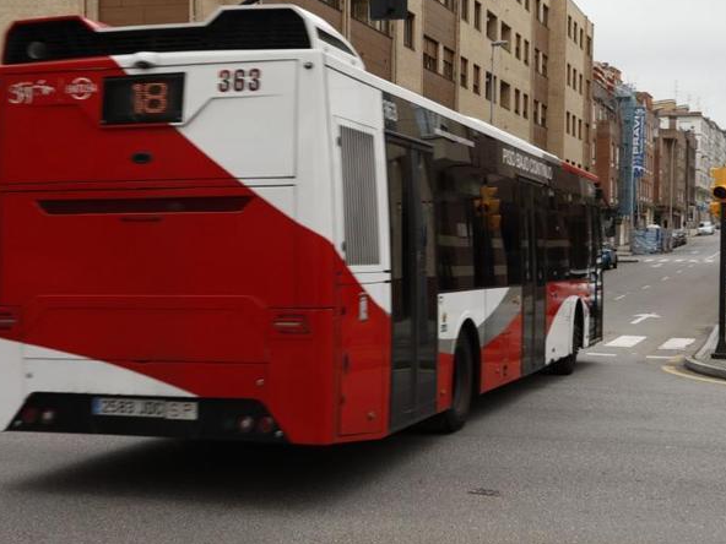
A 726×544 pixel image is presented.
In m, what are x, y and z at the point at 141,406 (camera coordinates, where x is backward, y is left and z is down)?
(-6.96, 1.40, 0.85)

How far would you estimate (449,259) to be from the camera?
8879mm

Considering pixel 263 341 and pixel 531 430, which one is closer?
pixel 263 341

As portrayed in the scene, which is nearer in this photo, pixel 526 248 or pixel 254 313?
pixel 254 313

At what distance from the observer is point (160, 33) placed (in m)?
6.98

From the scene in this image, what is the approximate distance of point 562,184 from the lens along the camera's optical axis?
522 inches

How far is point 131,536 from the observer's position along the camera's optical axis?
5998 mm

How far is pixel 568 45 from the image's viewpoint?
6804 centimetres

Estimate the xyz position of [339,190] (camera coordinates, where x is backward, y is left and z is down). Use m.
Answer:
(-6.75, 0.15, -0.51)

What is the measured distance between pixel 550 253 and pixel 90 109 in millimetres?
6787

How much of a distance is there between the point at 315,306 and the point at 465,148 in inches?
132

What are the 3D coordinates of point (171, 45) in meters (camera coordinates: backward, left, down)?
(-6.97, 1.22, -1.44)

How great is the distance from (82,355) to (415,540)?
101 inches

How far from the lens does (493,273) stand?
404 inches

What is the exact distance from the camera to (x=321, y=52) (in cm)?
658

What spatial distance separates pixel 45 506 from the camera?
6712 mm

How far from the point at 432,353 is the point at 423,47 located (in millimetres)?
36267

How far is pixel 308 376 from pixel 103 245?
63.2 inches

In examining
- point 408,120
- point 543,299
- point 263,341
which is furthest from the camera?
point 543,299

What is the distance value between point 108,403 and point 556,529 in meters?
2.94

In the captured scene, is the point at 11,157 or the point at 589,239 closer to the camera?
the point at 11,157

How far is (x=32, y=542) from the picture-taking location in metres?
5.85

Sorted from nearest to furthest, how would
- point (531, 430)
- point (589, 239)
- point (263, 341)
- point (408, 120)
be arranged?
point (263, 341) < point (408, 120) < point (531, 430) < point (589, 239)
